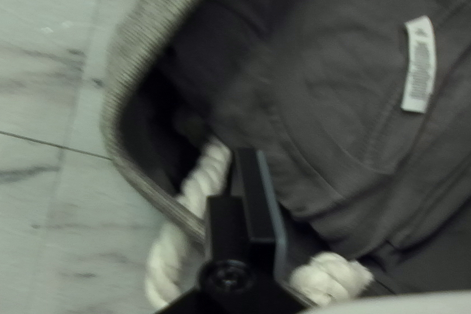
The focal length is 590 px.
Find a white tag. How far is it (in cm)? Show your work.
Location: (419, 27)
Edge pixels: (417, 112), (422, 16)
Size in the image = √((422 − 417)² + (112 − 16)²) = 96 px
Real size ≈ 5.6 cm
Depth = focal length × real size / size in the image = 590 × 5.6 / 96 = 34.4 cm
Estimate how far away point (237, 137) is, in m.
0.31
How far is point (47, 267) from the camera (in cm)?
34.6
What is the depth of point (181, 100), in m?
0.32
